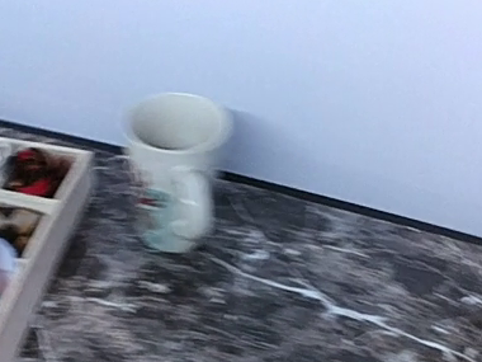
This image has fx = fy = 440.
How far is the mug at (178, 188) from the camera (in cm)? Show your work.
Actual size ~ 15.6 cm
Endpoints: (178, 93), (178, 252)
Size in the image = 252 - 93 = 159 px
Distance from the camera = focal length * actual size / size in the image = 440 * 15.6 / 159 = 43.2 cm
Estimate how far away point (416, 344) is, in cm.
40.8
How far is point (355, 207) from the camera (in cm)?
53.7
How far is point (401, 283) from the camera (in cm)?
46.1
